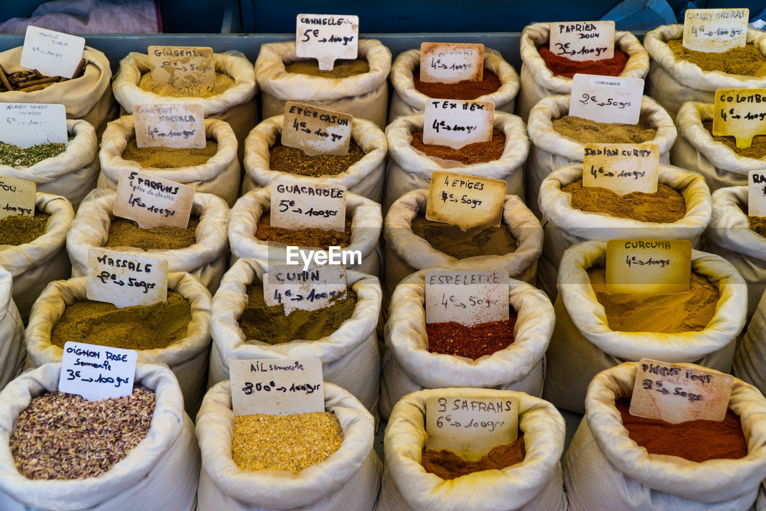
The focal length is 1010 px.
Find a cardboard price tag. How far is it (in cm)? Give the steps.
Position in the image: (680, 392)
Edge pixels: (632, 389), (730, 395)
Apparent size = √((730 - 632)² + (395 - 389)²) = 98 px
True size ≈ 13.6 cm
Distance = focal length · true size / apparent size = 1010 · 13.6 / 98 = 140.2 cm
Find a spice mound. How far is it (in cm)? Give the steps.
Position in the image: (79, 433)
Edge pixels: (11, 451), (152, 414)
Apparent size = √((152 - 11)² + (451 - 414)²) = 146 px
True size ≈ 19.3 cm
Distance = focal length · true size / apparent size = 1010 · 19.3 / 146 = 133.5 cm
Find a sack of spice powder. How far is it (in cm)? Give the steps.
Position in the image: (638, 322)
Edge pixels: (550, 339), (747, 299)
Apparent size = √((747 - 550)² + (339 - 299)²) = 201 px
True size ≈ 31.0 cm
Distance = focal length · true size / apparent size = 1010 · 31.0 / 201 = 155.8 cm
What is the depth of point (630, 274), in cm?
161.1
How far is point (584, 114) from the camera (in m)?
1.93
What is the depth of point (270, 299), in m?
1.55
